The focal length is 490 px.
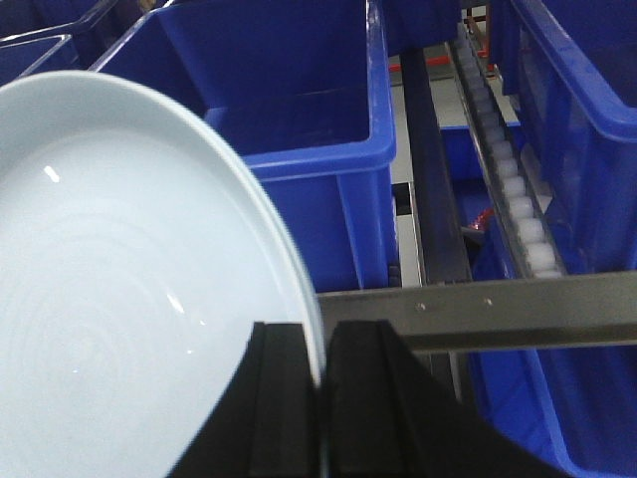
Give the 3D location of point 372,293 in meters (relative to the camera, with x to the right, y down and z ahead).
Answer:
(0.051, 0.066, 0.455)

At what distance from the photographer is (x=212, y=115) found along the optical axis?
822 millimetres

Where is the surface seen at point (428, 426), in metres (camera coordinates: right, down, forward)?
(0.017, 0.031, 0.075)

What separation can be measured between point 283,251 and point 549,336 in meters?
0.398

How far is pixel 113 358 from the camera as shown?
15.5cm

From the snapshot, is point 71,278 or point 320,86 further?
point 320,86

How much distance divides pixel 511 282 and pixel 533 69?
0.242 metres

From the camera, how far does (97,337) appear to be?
157 millimetres

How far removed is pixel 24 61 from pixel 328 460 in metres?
0.856

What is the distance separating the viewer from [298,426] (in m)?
0.080

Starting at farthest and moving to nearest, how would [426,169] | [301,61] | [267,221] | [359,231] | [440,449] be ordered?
[301,61] > [426,169] > [359,231] > [267,221] > [440,449]

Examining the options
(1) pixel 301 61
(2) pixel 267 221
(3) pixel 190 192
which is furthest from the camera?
(1) pixel 301 61

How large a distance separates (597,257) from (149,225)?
0.414 m

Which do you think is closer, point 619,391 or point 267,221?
point 267,221

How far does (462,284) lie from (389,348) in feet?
1.175

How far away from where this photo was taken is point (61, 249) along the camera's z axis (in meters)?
0.162

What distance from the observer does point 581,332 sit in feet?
1.420

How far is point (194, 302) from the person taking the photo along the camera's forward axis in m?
0.145

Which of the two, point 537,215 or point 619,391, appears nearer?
point 537,215

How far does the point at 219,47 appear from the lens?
0.752 meters

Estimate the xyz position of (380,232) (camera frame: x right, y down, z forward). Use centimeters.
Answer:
(5.4, 0.8, 41.8)

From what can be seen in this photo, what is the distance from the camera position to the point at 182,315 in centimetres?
14.7

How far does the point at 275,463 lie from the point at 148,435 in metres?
0.091
